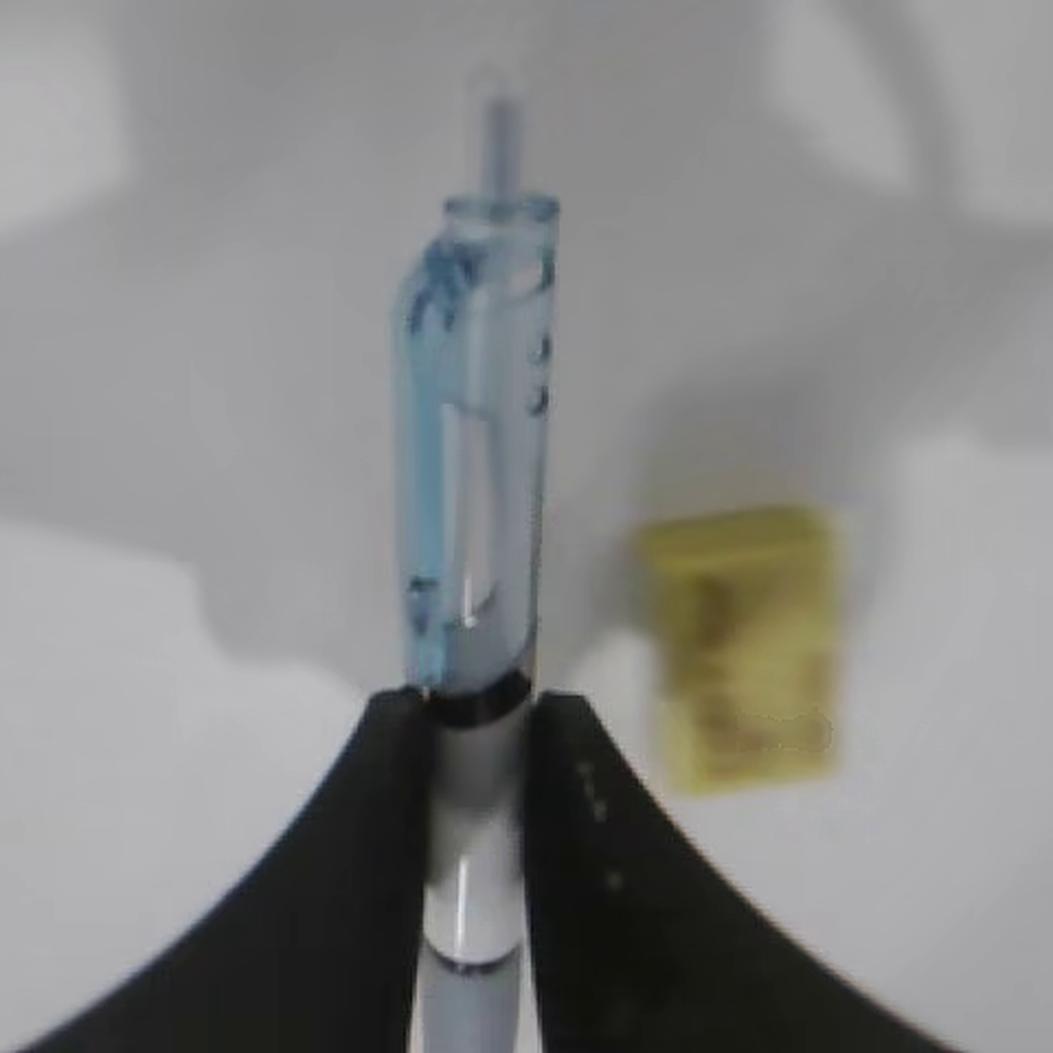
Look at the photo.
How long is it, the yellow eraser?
~1.4 inches
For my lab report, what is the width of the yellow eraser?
~0.9 inches
